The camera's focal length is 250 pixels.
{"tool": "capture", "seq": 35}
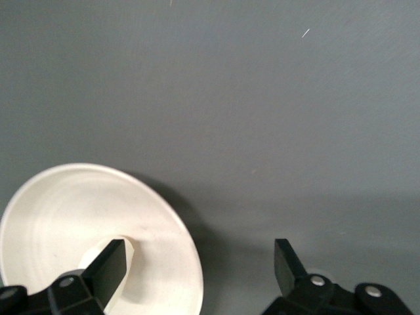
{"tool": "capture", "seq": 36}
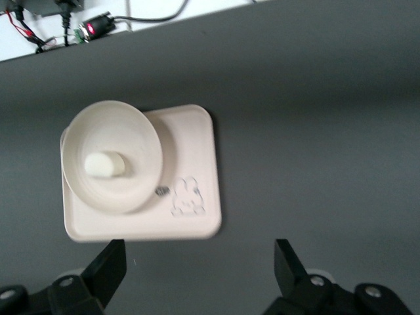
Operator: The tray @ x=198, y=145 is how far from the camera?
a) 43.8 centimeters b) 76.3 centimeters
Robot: a
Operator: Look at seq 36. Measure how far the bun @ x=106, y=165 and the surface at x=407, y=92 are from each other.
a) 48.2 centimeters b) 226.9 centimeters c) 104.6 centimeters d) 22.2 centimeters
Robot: a
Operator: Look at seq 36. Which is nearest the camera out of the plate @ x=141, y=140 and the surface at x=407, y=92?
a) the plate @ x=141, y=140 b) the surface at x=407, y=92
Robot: b
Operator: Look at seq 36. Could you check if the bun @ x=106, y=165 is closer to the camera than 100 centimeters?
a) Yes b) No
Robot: a
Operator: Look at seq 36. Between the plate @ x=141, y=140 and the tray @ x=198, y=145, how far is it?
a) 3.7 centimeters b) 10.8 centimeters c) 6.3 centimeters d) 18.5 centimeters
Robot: b
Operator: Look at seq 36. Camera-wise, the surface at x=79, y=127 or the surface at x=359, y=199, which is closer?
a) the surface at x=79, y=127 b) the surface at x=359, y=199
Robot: b
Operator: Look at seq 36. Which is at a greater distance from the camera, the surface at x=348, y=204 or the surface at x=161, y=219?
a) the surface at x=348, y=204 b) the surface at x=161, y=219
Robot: b
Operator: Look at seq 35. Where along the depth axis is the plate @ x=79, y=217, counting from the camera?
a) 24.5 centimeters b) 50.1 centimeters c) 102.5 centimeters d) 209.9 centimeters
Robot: a
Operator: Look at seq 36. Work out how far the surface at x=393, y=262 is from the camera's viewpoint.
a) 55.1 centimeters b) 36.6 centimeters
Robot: b
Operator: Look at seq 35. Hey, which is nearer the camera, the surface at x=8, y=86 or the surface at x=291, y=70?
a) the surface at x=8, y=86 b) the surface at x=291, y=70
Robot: b
